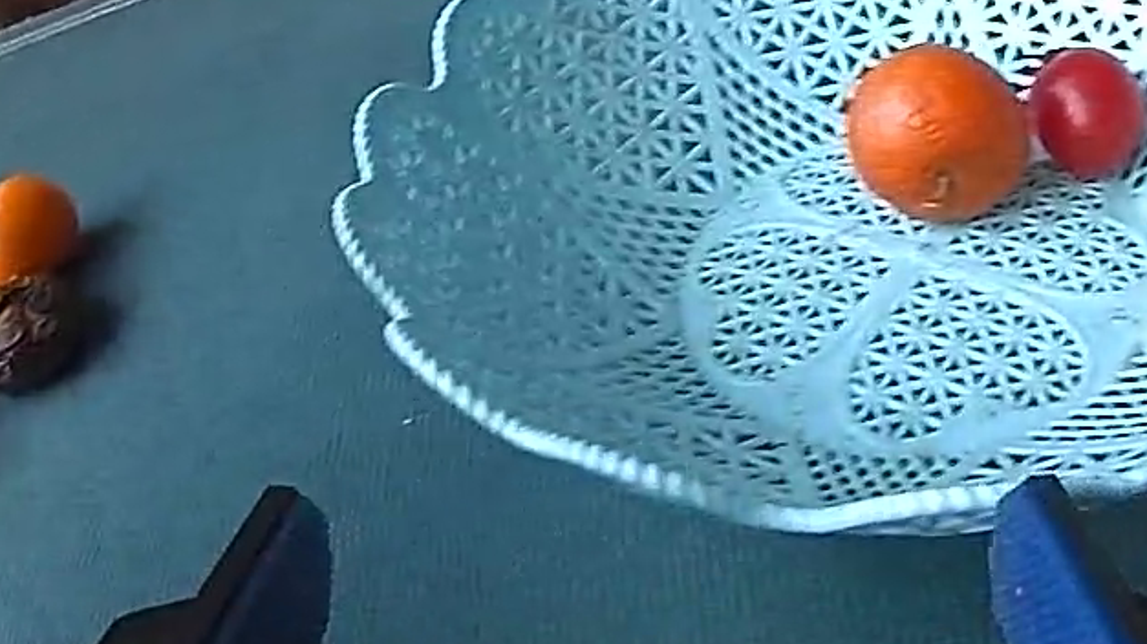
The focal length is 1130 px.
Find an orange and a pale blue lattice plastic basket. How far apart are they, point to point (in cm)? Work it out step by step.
Orange: at (930, 123), depth ≈ 22.2 cm
Pale blue lattice plastic basket: at (626, 238), depth ≈ 25.6 cm
Difference in the image plane ≈ 6.6 cm
Depth difference = 25.6 − 22.2 = 3.4 cm
Straight-line distance = √(difference in the image plane² + depth difference²) = √(6.6² + 3.4²) = 7.4 cm
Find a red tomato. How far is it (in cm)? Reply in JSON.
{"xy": [1083, 107], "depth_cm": 23.5}
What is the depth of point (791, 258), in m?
0.247
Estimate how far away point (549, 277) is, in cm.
22.9
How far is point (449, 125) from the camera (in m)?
0.244
